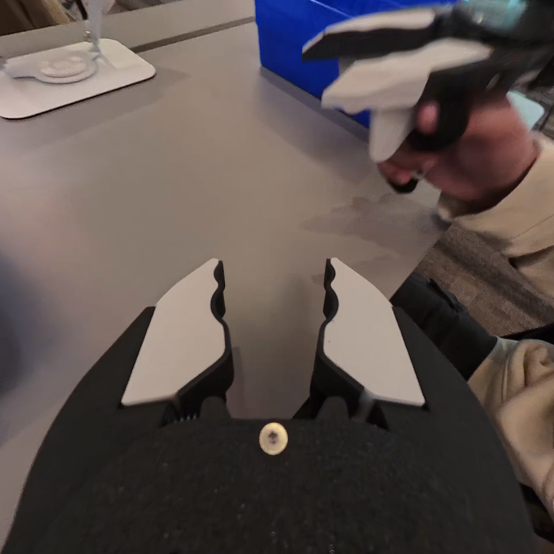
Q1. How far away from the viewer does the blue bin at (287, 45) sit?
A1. approx. 14.1 inches

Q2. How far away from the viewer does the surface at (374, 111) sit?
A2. approx. 5.8 inches

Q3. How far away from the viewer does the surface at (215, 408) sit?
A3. approx. 2.2 inches

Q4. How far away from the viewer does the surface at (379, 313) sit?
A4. approx. 3.4 inches

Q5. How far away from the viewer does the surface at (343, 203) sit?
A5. approx. 10.9 inches

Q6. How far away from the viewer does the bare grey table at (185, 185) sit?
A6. approx. 10.7 inches

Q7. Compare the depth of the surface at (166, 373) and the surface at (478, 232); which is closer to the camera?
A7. the surface at (166, 373)

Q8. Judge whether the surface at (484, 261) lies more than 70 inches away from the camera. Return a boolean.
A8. false

